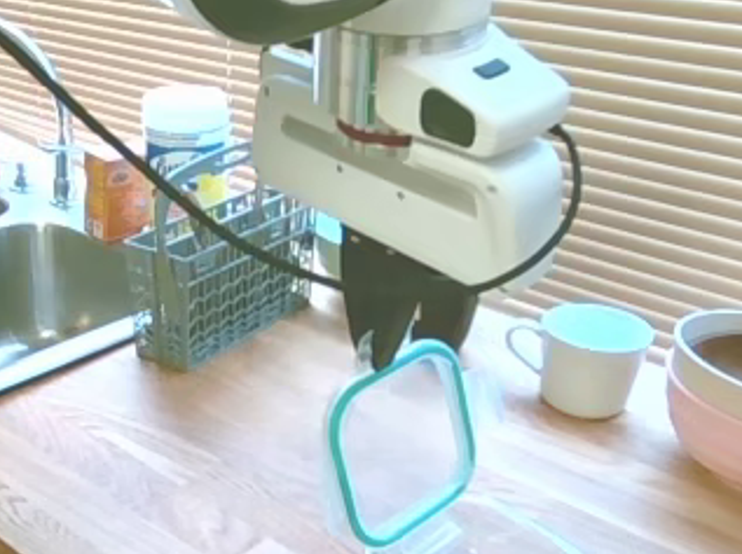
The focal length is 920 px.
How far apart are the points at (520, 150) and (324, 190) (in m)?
0.133
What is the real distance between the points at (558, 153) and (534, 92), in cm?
3.5
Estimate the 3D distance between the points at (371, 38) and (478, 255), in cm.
12.0
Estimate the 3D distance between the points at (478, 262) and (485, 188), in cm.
4.2
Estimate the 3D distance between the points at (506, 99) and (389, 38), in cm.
6.1
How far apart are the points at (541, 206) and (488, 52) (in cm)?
7.8
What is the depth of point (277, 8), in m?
0.365
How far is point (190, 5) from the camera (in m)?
0.378
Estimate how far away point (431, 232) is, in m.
0.488
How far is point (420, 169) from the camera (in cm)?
47.8
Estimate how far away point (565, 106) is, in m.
0.437
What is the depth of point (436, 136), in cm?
43.7
